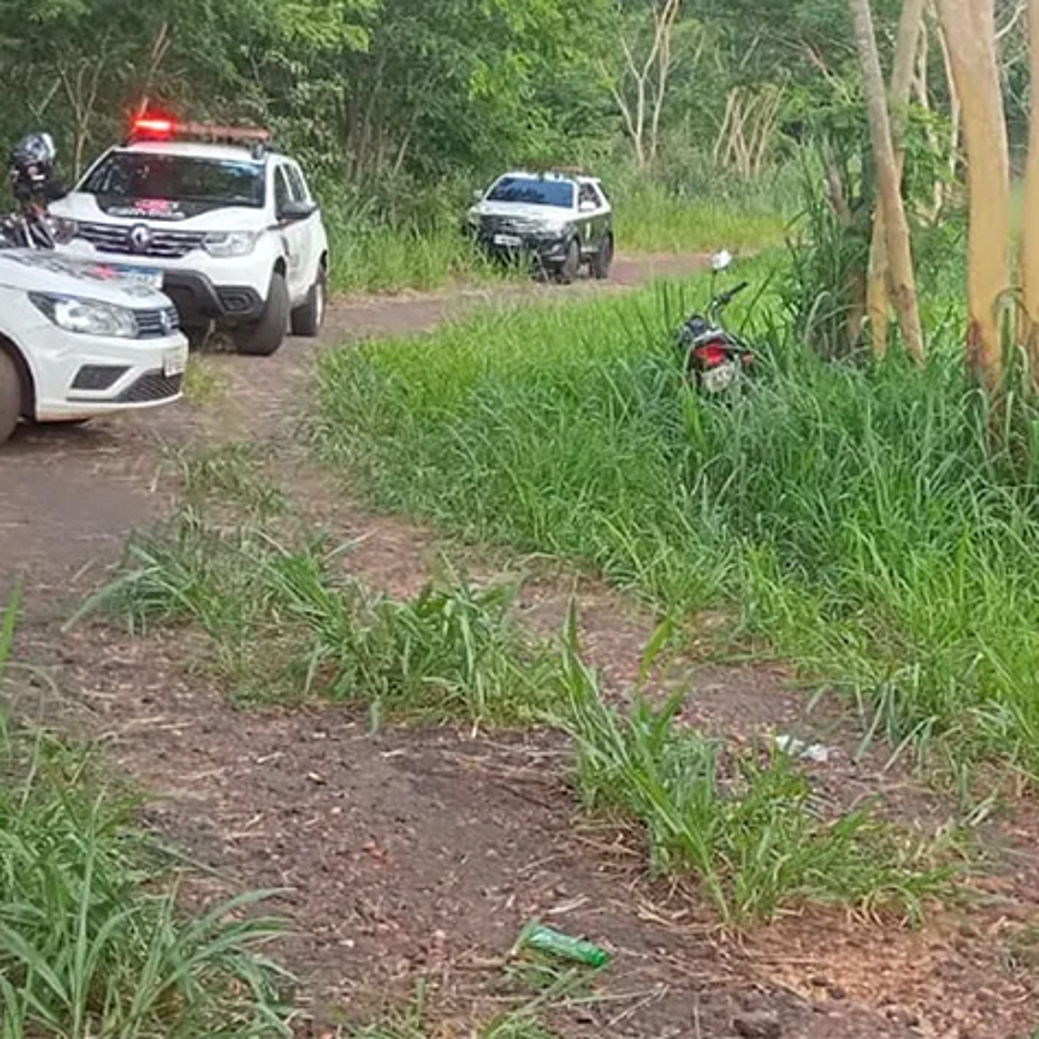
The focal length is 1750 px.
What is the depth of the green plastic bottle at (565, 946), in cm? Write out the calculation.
Endpoints: (523, 932), (607, 961)
Real span ≈ 18.1 cm
Apparent span = √((607 − 523)² + (961 − 932)²) = 89 px
Distance = focal length × real span ÷ apparent span = 1750 × 18.1 ÷ 89 = 355.9 cm
